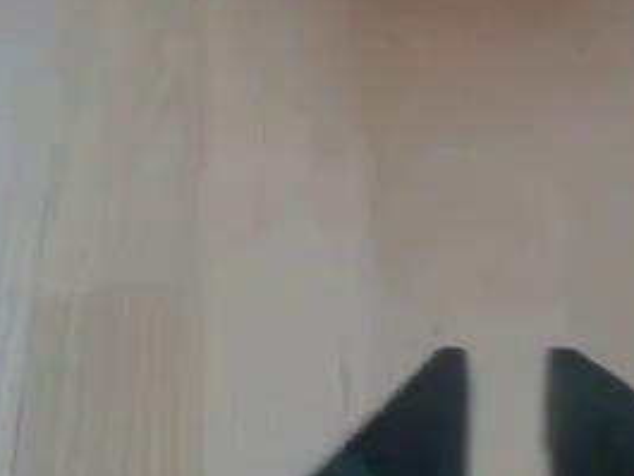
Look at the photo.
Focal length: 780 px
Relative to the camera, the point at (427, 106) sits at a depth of 0.238 metres.
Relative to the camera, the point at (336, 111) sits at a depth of 0.242 metres.
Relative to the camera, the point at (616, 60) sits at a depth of 0.236 metres.
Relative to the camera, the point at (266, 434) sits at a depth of 0.192 metres.
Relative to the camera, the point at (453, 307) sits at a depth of 0.201 metres.
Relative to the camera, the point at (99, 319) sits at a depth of 0.216 metres.
